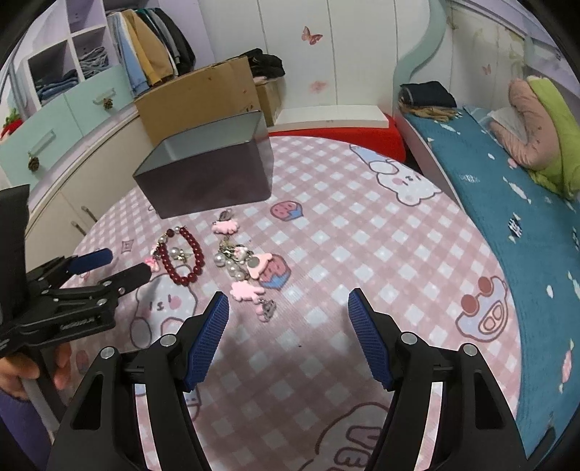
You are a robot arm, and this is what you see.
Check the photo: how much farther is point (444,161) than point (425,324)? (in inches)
22 inches.
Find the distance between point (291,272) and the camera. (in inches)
7 inches.
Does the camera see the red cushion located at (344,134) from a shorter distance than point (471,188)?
No.
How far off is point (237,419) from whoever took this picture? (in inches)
4 inches.
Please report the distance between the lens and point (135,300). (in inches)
7 inches.
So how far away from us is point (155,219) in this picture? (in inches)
10 inches.
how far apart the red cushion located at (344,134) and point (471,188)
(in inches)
29 inches.
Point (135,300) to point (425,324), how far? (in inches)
10 inches.
